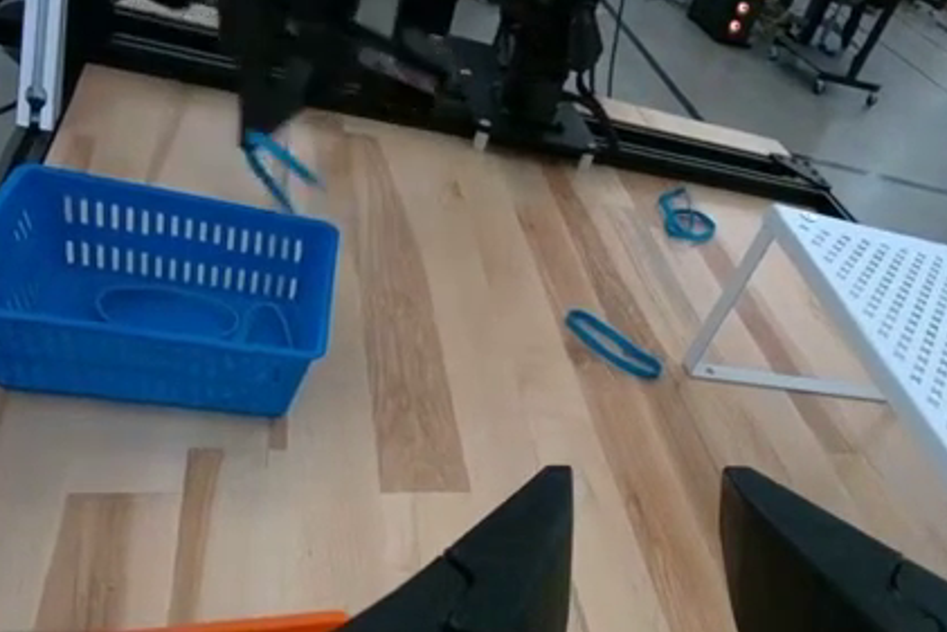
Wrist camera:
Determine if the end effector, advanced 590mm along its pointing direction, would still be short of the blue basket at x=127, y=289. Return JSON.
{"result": false}
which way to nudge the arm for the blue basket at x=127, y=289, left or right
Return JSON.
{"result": "left"}
